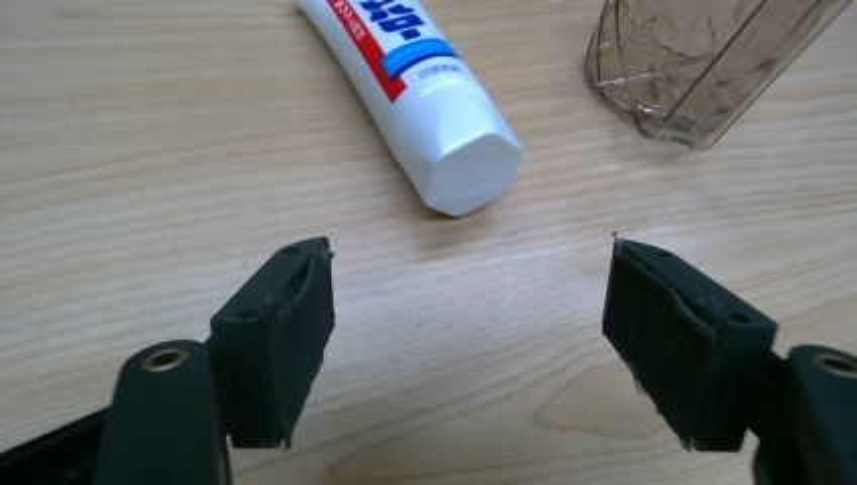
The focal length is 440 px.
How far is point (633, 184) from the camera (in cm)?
17.9
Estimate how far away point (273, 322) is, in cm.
7.0
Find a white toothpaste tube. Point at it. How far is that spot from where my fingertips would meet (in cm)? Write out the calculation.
Where the fingertips would meet: pixel (466, 271), depth ≈ 11.4 cm
White toothpaste tube: pixel (453, 144), depth ≈ 13.2 cm
Forward = object depth − fingertip depth = 13.2 − 11.4 = 1.8 cm
Right of the fingertips ≈ -0.2 cm
Down from the fingertips ≈ -3.7 cm
Distance = √(forward² + right² + down²) = √(1.8² + (-0.2)² + (-3.7)²) = 4.1 cm
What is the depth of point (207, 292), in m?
0.141
